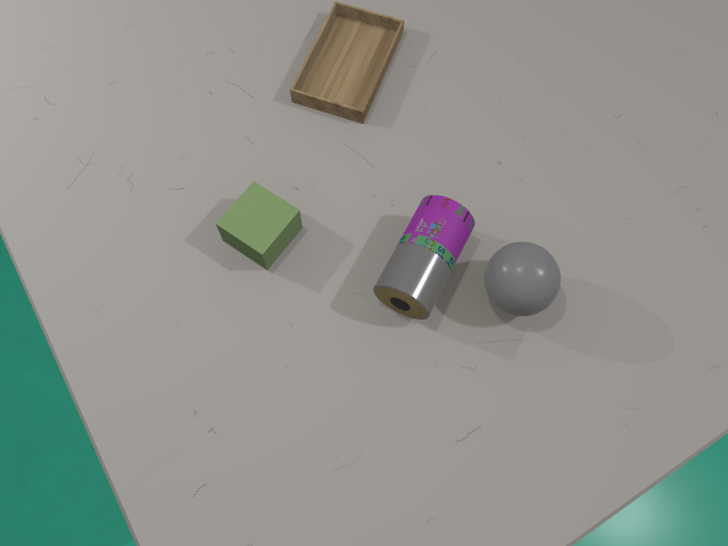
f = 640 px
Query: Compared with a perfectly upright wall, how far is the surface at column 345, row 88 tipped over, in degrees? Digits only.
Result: 90
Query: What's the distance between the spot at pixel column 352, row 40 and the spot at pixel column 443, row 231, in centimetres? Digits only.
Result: 16.9
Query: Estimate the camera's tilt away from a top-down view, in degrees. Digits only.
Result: 23
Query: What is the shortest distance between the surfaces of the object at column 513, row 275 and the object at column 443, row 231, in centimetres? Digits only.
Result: 1.6
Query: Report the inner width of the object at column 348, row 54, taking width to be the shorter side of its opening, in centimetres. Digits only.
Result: 4.5
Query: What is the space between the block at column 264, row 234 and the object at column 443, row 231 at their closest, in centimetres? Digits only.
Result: 5.7
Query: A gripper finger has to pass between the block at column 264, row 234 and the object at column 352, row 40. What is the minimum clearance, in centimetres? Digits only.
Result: 7.3
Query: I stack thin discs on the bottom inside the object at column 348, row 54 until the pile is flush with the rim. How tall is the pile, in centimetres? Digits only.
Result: 1.0
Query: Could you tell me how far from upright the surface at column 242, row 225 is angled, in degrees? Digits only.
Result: 90
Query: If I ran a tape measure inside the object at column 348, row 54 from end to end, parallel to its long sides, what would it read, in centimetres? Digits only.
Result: 7.6
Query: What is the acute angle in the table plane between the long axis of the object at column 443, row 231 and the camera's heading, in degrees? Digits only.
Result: 26
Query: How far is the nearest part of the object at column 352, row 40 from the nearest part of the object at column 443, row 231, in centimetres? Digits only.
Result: 7.3
